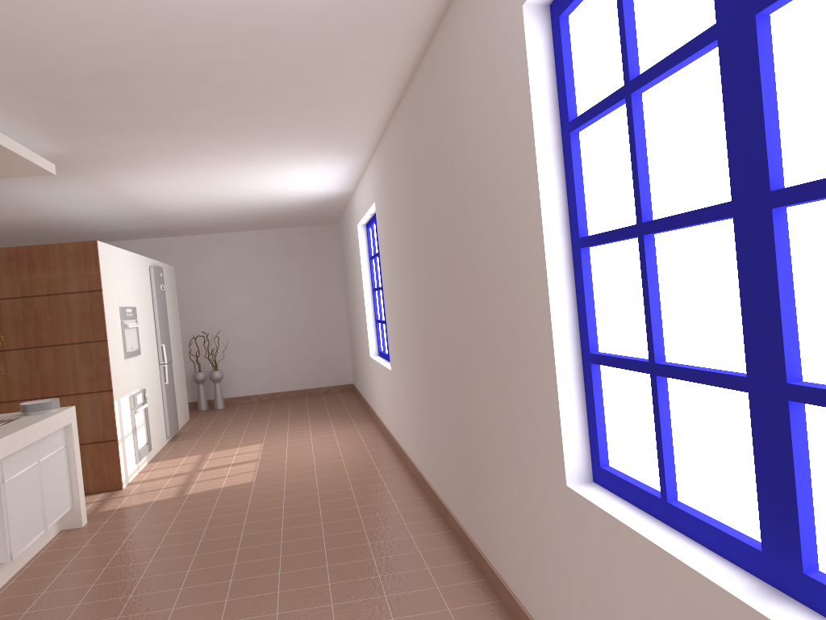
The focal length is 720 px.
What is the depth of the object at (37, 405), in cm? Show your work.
Edge pixels: (20, 408), (59, 402)
True size ~ 25.5 cm
Apparent size = sqrt((59 - 20)**2 + (408 - 402)**2) = 39 px
Distance = focal length * true size / apparent size = 720 * 25.5 / 39 = 470.8 cm
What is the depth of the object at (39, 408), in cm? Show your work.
Edge pixels: (20, 409), (59, 403)
True size ~ 25.8 cm
Apparent size = sqrt((59 - 20)**2 + (409 - 403)**2) = 39 px
Distance = focal length * true size / apparent size = 720 * 25.8 / 39 = 476.3 cm
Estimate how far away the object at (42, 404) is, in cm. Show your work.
Edge pixels: (20, 407), (59, 402)
True size ~ 25.5 cm
Apparent size = sqrt((59 - 20)**2 + (407 - 402)**2) = 39 px
Distance = focal length * true size / apparent size = 720 * 25.5 / 39 = 470.8 cm
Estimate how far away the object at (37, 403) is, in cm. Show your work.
Edge pixels: (20, 407), (59, 402)
True size ~ 25.7 cm
Apparent size = sqrt((59 - 20)**2 + (407 - 402)**2) = 39 px
Distance = focal length * true size / apparent size = 720 * 25.7 / 39 = 474.5 cm
